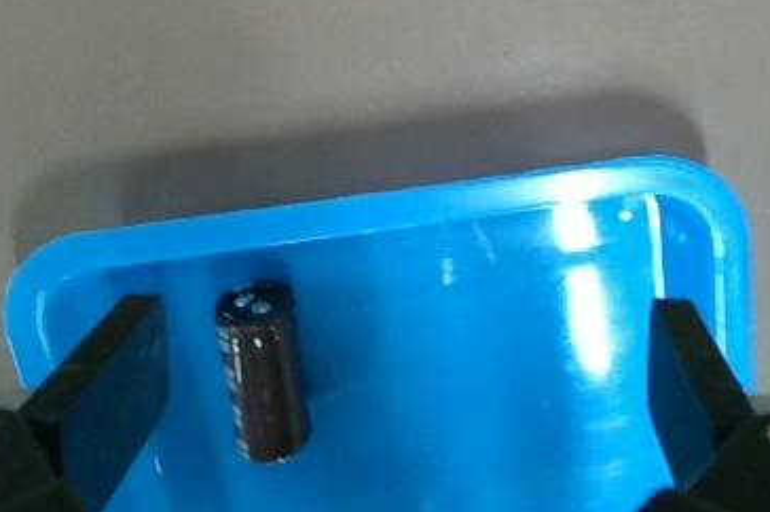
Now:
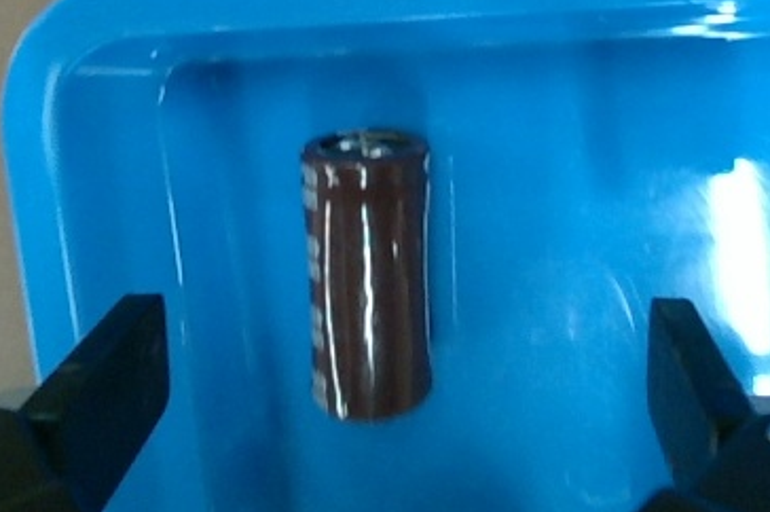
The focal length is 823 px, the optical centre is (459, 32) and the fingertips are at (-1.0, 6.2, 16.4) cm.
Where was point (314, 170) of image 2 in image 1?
[226, 332]
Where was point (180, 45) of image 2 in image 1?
[124, 266]
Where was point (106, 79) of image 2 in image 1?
[76, 292]
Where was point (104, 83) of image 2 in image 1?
[75, 294]
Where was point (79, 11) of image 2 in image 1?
[51, 258]
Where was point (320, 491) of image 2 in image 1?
[246, 500]
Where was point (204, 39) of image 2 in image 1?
[140, 265]
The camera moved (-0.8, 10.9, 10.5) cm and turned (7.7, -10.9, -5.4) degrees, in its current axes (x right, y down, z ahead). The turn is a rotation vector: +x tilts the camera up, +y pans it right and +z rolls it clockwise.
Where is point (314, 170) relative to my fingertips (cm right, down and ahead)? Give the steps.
Match in image 1: (226, 332)
Lens distortion: small
Without the rotation = (226, 332) rotated by (-7.7, 10.9, 5.4) degrees = (347, 433)
Disparity in y = 433 - 170 = 263 px
Pixels from centre = 433 - 32 = 401 px
Depth = (focal length * move down - pixels from centre * move ahead) / disparity = (823 * 10.9 - 401 * 10.5) / 263 = (8970.7 - 4210.5) / 263 = 4760.2 / 263 = 18.1 cm
Right of the camera = (x - centre x) * depth / focal length = (314 - 459) * 18.1 / 823 = -3.2 cm
Down from the camera = (y - centre y) * depth / focal length = (170 - 32) * 18.1 / 823 = 3.0 cm
Offset = (right, down, depth) - fingertips = (-3.2, 3.0, 18.1) - (-1.0, 6.2, 16.4) = (-2.2, -3.2, 1.7) cm
If I closed now, would that point be between the fingertips? no
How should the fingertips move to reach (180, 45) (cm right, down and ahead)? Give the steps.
Match in image 1: (124, 266)
Lens distortion: small
Without the rotation = (124, 266) rotated by (-7.7, 10.9, 5.4) degrees = (260, 347)
Disparity in y = 347 - 45 = 302 px
Pixels from centre = 347 - 32 = 315 px
Depth = (focal length * move down - pixels from centre * move ahead) / disparity = (823 * 10.9 - 315 * 10.5) / 302 = (8970.7 - 3307.5) / 302 = 5663.2 / 302 = 18.8 cm
Right of the camera = (x - centre x) * depth / focal length = (180 - 459) * 18.8 / 823 = -6.4 cm
Down from the camera = (y - centre y) * depth / focal length = (45 - 32) * 18.8 / 823 = 0.3 cm
Offset = (right, down, depth) - fingertips = (-6.4, 0.3, 18.8) - (-1.0, 6.2, 16.4) = (-5.4, -5.9, 2.4) cm
If I closed now, would that point be between the fingertips? no
